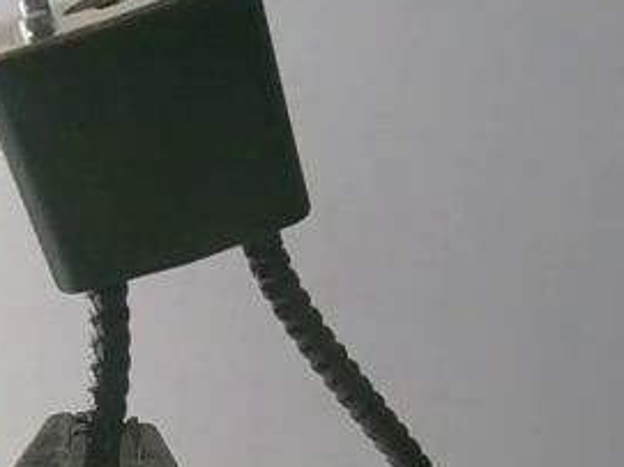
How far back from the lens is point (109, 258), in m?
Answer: The depth is 0.118m.
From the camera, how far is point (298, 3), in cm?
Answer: Roughly 81.6cm.
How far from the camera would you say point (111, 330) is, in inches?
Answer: 5.0in from the camera.
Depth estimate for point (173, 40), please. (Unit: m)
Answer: Around 0.110m.
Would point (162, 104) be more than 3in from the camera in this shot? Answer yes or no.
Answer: yes
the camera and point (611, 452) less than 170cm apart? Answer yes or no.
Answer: yes
